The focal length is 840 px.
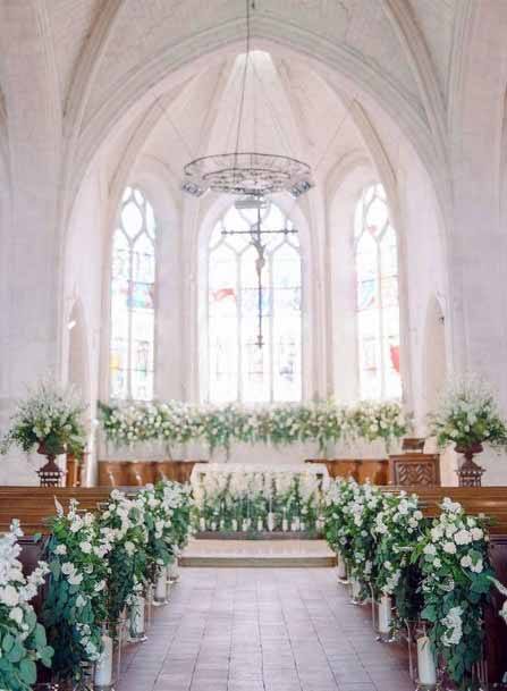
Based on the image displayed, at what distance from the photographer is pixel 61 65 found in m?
14.4

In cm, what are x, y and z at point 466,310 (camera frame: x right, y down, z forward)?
(358, -59, 1417)

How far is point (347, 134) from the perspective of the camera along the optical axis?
64.4 ft

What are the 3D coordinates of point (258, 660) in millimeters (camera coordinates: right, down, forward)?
(34, 2346, 6285)

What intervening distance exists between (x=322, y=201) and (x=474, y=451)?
10.2 meters

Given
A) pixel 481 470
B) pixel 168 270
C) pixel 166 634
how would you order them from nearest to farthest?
pixel 166 634 < pixel 481 470 < pixel 168 270

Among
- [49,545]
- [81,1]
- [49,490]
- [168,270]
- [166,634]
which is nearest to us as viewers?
[49,545]

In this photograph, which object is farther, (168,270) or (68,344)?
(168,270)

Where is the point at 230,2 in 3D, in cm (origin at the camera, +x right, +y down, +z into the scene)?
(-41, -613, 1512)

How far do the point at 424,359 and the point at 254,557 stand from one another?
23.4 ft

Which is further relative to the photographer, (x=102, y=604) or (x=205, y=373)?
(x=205, y=373)

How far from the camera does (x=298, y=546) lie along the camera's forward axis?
41.5ft

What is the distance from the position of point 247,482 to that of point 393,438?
528cm

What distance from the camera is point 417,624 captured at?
6.51 metres

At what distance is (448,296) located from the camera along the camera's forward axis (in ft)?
48.0

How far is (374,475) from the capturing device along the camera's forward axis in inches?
704

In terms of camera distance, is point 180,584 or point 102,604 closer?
point 102,604

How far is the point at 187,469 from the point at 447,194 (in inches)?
302

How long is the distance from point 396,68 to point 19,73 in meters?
6.47

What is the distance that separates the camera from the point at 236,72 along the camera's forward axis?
19.4m

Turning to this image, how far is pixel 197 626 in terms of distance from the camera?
755 cm

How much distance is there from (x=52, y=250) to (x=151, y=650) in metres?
9.42

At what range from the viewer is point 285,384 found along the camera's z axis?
797 inches
